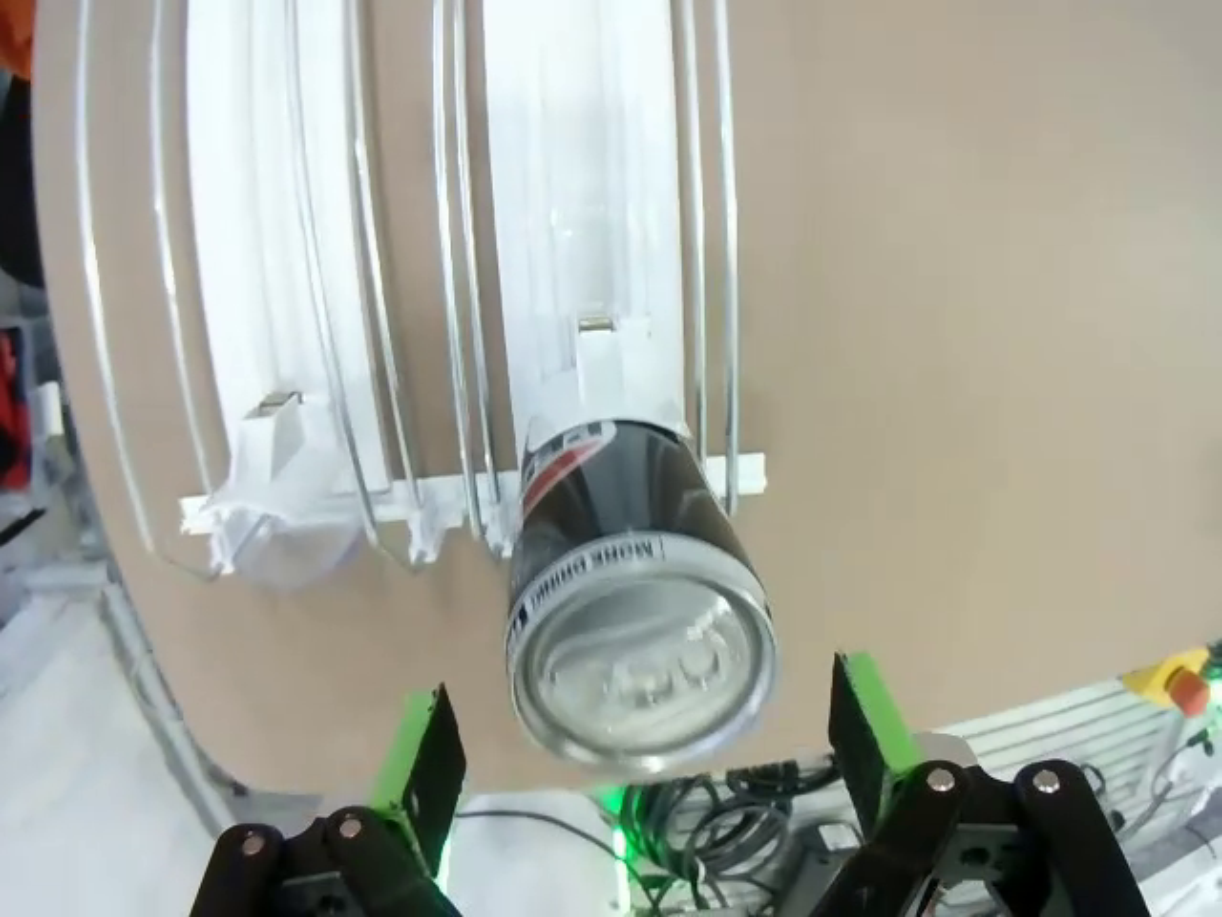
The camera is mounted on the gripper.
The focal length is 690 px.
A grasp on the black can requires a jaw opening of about 5.0 centimeters.
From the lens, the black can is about 13.0 centimeters away.
